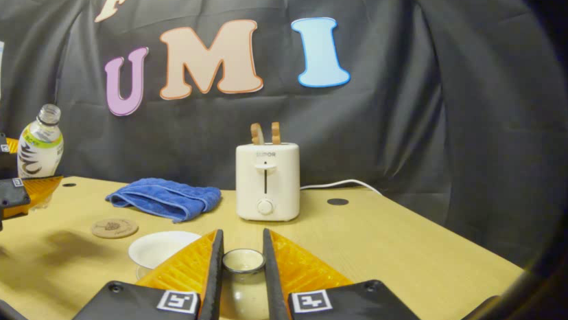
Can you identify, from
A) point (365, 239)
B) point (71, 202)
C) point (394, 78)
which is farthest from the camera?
point (394, 78)

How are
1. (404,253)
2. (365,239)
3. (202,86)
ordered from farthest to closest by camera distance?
(202,86), (365,239), (404,253)

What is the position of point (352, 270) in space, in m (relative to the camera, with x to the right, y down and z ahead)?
(0.099, 0.169, 0.257)

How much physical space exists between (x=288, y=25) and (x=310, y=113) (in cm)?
40.5

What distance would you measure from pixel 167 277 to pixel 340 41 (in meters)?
0.86

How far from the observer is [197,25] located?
70.8cm

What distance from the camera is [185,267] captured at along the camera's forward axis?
94 mm

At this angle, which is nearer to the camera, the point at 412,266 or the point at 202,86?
the point at 412,266

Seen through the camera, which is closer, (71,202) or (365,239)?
(365,239)

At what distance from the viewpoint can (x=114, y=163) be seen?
775 millimetres

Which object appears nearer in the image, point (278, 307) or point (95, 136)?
point (278, 307)

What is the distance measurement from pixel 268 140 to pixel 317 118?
18.8cm

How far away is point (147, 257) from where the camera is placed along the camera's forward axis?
0.18 meters

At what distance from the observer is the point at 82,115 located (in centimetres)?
73.2

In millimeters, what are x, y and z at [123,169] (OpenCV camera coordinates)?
(-696, 61, 778)

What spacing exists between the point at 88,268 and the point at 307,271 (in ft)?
1.00

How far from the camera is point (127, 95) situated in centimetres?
73.9

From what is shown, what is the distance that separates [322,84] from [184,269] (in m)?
0.74

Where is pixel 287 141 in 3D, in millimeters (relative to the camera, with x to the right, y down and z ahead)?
(14, -72, 744)

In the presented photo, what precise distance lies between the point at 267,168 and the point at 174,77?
2.061ft

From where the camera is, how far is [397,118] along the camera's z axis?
0.67m

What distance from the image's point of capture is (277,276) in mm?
97

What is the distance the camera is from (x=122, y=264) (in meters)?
0.22
